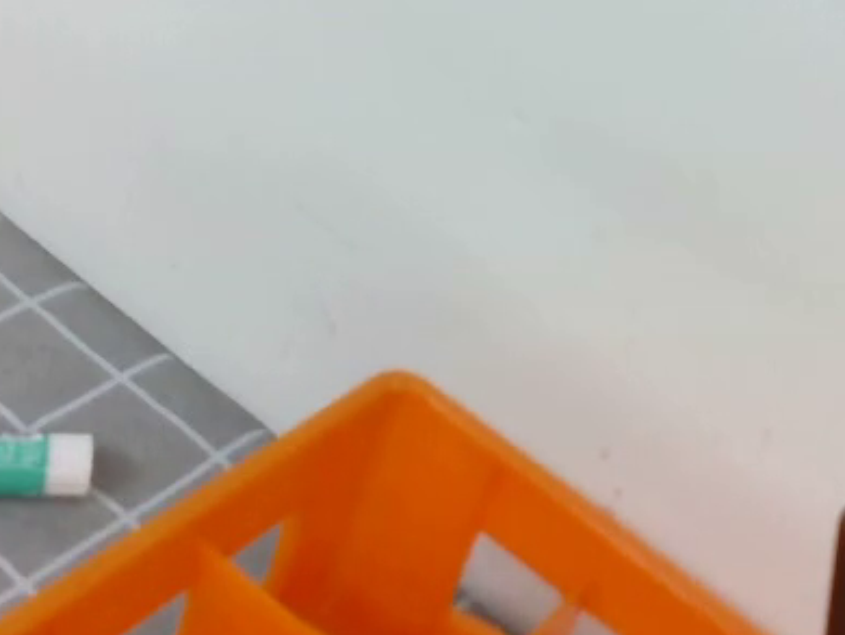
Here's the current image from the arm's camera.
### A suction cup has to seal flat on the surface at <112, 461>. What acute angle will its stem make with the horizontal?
roughly 90°

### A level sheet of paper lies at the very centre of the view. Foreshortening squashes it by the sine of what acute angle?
roughly 39°

